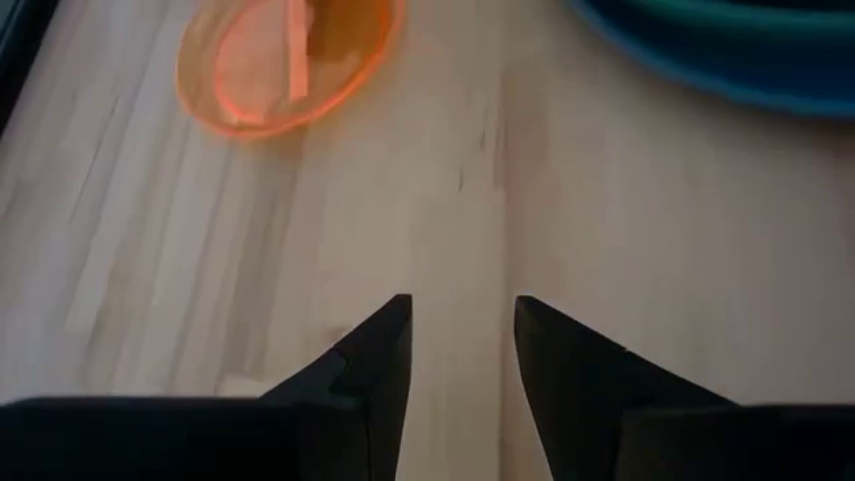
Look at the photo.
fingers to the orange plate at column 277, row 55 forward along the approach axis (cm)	20.2
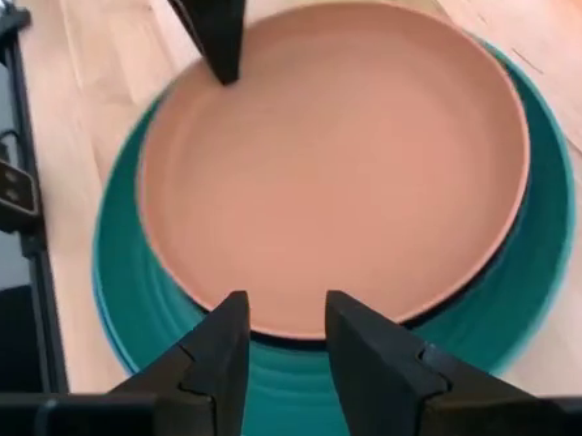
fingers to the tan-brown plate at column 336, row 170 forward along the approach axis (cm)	13.1
